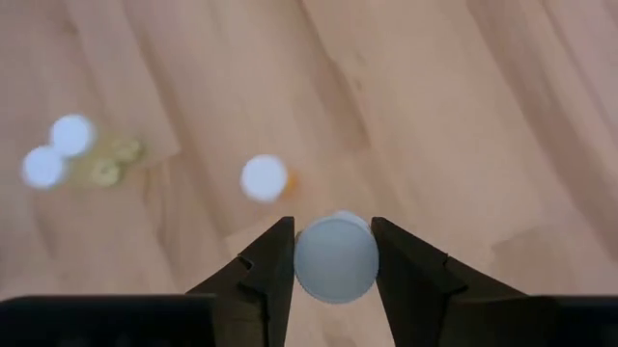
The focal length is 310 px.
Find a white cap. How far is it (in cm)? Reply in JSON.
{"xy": [73, 131], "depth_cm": 19.7}
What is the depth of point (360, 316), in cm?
23.4
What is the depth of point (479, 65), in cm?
23.9
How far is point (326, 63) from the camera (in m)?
0.25
